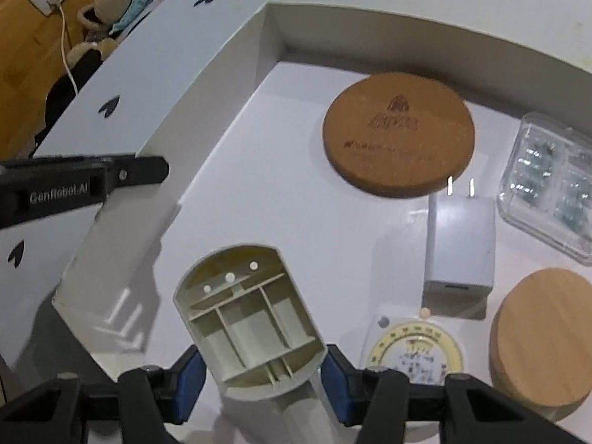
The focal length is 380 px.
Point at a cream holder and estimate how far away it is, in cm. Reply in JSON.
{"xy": [252, 314], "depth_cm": 13.0}
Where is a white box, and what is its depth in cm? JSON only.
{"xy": [267, 119], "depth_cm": 26.4}
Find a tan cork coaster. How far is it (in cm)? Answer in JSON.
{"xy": [397, 141], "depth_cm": 21.0}
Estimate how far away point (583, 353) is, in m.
0.127
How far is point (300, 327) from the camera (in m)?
0.131
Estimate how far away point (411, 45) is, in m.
0.213
